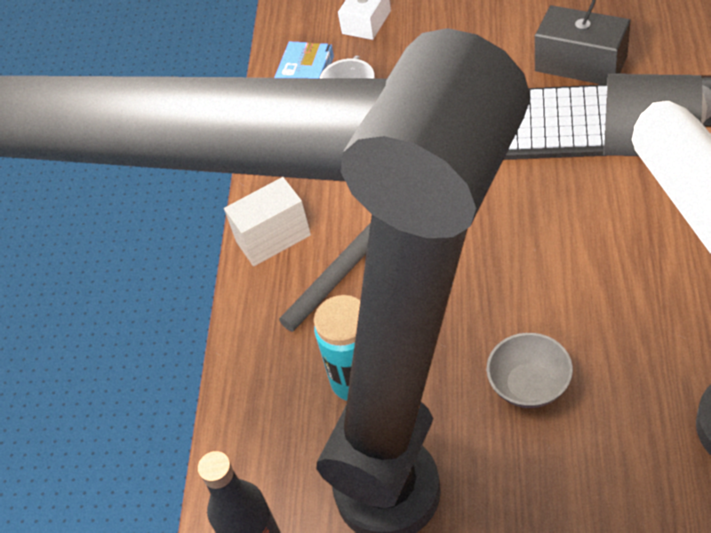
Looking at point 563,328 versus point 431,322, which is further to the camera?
point 563,328

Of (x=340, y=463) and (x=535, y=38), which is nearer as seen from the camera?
(x=340, y=463)

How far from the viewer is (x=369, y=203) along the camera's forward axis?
69.9cm

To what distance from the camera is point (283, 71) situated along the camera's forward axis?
163.7 centimetres

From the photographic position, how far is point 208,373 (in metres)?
1.36

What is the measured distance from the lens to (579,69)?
1557 millimetres

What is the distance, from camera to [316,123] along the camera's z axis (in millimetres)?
703

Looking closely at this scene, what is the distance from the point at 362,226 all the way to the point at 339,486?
44.1cm

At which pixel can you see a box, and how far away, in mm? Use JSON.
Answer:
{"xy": [305, 60], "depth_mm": 1645}

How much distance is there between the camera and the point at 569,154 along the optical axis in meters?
1.48

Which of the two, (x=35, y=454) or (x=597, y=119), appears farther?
(x=35, y=454)

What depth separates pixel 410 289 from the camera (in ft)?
2.60

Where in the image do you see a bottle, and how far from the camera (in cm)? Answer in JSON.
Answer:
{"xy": [234, 499], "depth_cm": 104.4}

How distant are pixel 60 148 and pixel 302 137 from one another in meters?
0.25

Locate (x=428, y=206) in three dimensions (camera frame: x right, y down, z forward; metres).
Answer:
(0.046, -0.037, 0.673)

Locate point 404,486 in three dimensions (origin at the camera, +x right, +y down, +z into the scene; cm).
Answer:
(5.3, 23.6, 115.5)

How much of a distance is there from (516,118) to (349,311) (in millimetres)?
555

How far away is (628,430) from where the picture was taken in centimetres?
123.0

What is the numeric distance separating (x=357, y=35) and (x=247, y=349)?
589mm
